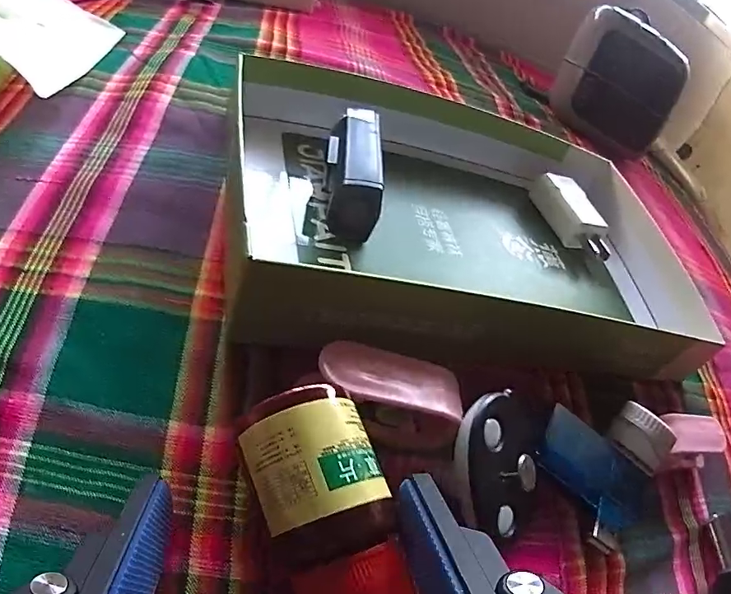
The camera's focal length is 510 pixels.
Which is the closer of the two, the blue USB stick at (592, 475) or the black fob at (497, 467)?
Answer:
The black fob
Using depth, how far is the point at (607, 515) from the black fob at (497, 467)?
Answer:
59 mm
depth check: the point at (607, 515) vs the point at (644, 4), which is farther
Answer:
The point at (644, 4)
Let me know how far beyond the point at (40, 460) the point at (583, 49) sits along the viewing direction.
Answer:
292 mm
